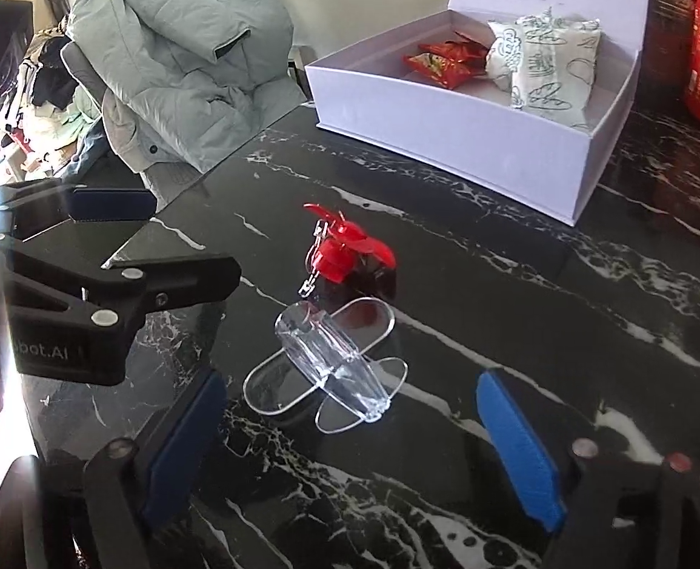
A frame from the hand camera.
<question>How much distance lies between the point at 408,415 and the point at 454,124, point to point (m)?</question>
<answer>roughly 0.163 m</answer>
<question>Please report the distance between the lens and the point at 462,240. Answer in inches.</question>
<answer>Maybe 7.8 in.</answer>
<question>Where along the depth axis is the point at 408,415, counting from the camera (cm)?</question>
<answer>It's 14.7 cm away.</answer>
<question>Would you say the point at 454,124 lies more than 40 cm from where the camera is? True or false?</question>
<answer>False</answer>
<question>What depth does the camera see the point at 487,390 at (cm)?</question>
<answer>Roughly 10.9 cm from the viewpoint.</answer>
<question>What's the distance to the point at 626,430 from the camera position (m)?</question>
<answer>It's 0.117 m away.</answer>
